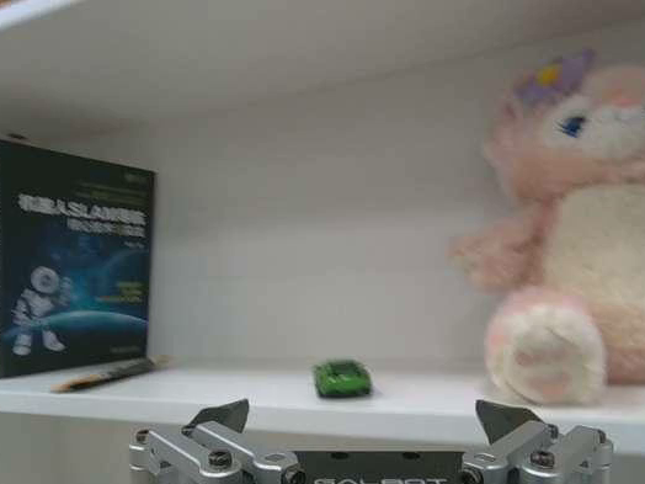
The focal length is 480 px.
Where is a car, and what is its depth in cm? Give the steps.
Location: (342, 376)
Edges: (313, 379), (371, 379)
Size in pixels = 371 - 313 = 58 px
Real size ~ 4.4 cm
Depth = focal length * real size / size in pixels = 480 * 4.4 / 58 = 36.4 cm
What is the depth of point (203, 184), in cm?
63.3
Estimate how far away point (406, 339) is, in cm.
53.8
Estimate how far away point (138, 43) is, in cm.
45.5
